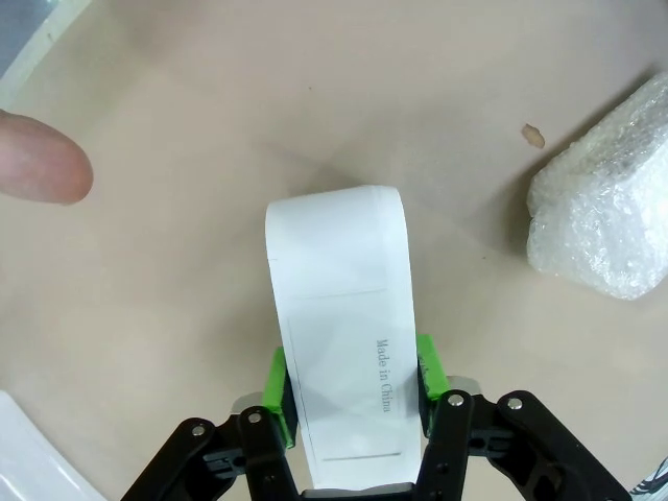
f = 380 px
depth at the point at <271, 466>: 3.3 in
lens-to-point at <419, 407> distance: 5.1 in
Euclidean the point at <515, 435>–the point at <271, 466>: 2.7 in
